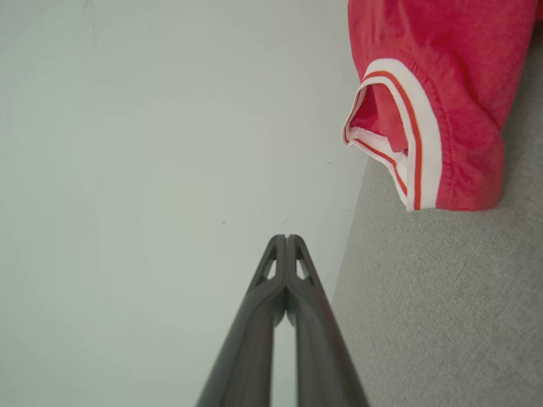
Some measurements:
From the viewpoint of this photo, the surface at [474, 74] is 4.4 inches away.
Of the surface at [529, 98] and the surface at [492, 44], the one farther from the camera is the surface at [529, 98].
As the crow flies, the surface at [494, 328] to the surface at [429, 381] is 3.2 inches.
The vector from the surface at [406, 113] to the surface at [492, 44] has a length of 1.8 inches.
From the lens, the surface at [467, 119] is about 4.5 inches away.
Measured in 3D, the distance from the surface at [474, 74] to the surface at [529, 98] is 2.4 inches.
